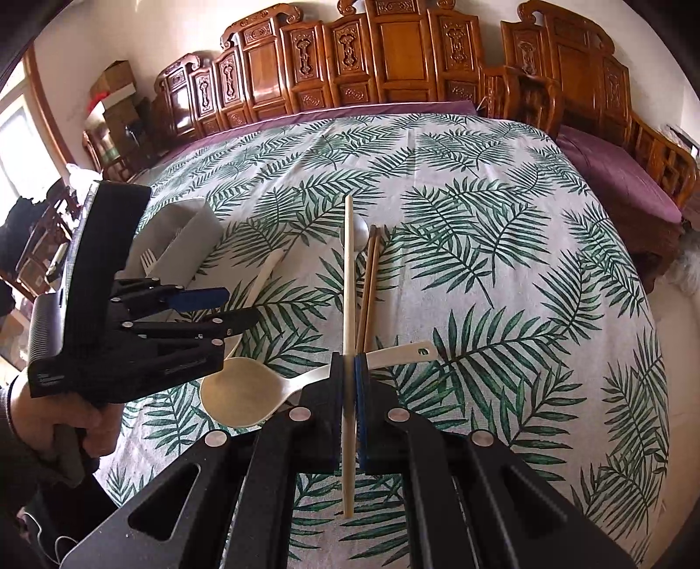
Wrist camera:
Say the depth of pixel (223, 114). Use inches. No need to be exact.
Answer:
It's about 47 in away.
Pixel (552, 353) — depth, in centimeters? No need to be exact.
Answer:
I'd estimate 16 cm.
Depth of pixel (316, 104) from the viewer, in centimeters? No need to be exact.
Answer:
The camera is 107 cm from pixel (316, 104).
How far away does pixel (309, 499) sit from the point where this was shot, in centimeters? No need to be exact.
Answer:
Pixel (309, 499) sits about 14 cm away.
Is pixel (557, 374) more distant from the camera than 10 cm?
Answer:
yes
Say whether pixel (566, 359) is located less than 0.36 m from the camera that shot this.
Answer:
yes
